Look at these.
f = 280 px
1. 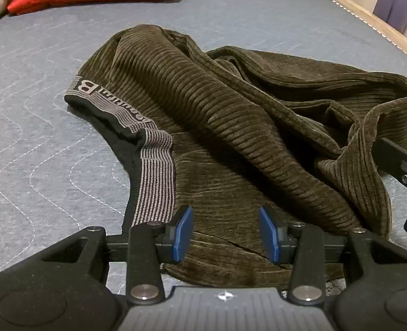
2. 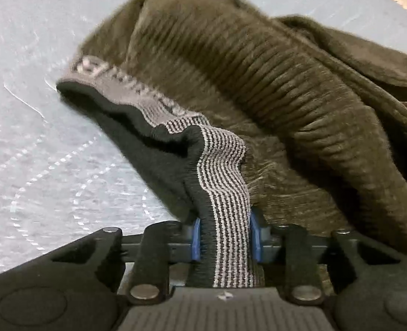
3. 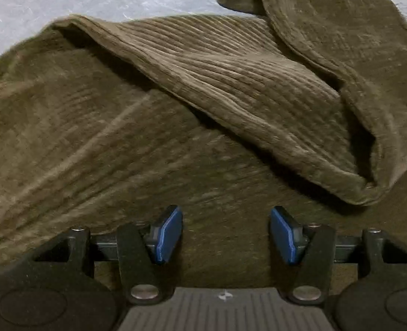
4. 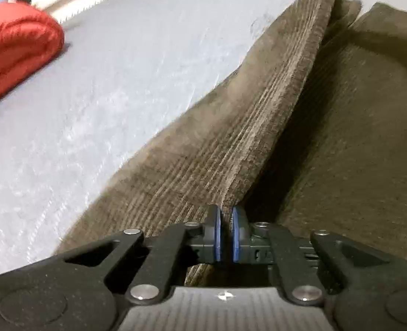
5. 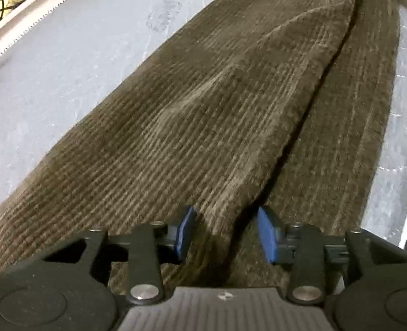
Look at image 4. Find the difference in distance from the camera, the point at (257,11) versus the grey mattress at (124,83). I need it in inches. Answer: ~3.9 inches
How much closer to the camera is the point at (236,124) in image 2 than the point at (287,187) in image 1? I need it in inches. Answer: 2.7 inches
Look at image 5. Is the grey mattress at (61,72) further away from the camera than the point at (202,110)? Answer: yes
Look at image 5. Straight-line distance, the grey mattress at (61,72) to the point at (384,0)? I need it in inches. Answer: ~22.3 inches
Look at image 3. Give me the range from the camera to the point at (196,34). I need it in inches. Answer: ~8.9 inches
